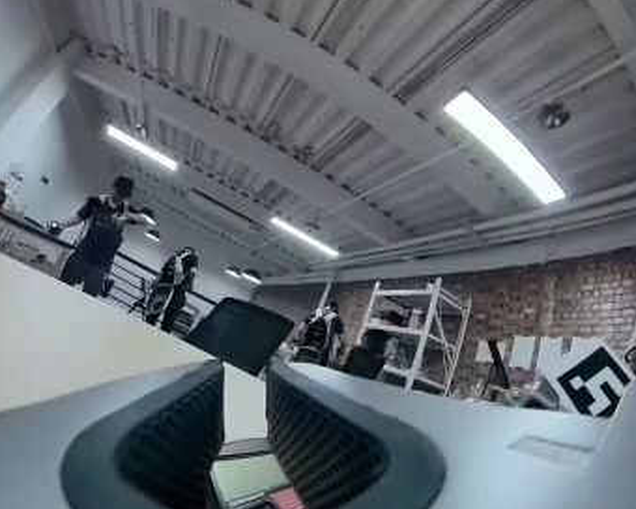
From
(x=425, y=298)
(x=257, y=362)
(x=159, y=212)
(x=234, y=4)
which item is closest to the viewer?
(x=257, y=362)

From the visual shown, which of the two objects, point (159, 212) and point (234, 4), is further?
point (159, 212)

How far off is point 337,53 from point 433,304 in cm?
250.3

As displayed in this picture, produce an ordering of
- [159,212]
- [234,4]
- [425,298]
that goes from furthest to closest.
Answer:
[159,212] → [425,298] → [234,4]

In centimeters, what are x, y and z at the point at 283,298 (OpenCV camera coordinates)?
(-65.2, 86.2, 545.8)

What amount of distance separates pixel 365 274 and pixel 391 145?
2.655 meters

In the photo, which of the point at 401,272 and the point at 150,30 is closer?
the point at 150,30

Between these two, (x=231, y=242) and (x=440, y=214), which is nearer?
(x=440, y=214)

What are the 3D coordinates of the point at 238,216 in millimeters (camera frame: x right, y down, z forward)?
(-1358, -662, 4691)

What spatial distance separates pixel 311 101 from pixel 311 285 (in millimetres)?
3598

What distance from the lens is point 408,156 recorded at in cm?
295.2

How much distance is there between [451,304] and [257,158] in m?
2.881

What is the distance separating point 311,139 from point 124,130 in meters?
2.653

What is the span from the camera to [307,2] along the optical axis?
1691mm

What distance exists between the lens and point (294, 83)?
244.7 cm

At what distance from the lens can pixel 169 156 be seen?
344.1 centimetres

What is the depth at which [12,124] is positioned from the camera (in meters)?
1.769

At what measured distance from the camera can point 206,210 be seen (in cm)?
452.5

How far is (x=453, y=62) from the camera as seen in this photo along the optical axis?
187.4 centimetres

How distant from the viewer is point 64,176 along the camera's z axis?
3.492m

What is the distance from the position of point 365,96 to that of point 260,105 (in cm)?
127.0

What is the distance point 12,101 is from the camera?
169.6 cm

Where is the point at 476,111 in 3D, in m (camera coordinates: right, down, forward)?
(1.014, -0.843, 1.586)
